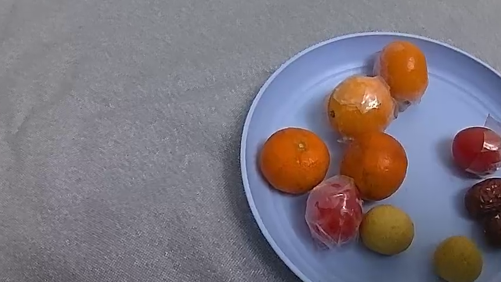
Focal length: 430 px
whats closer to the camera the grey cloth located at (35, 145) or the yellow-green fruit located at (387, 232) The yellow-green fruit
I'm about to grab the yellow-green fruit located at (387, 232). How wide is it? 2.9 centimeters
